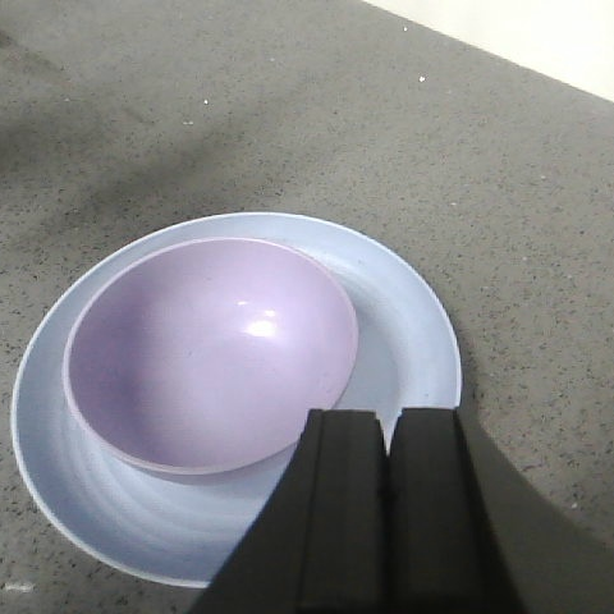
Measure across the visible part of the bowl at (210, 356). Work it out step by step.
Physical span: about 13.3 cm
Opposite edges: (64, 356), (354, 356)
Apparent span = 354 - 64 = 290 px
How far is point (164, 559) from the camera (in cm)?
27.7
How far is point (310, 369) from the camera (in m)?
0.350
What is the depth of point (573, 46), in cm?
58.2
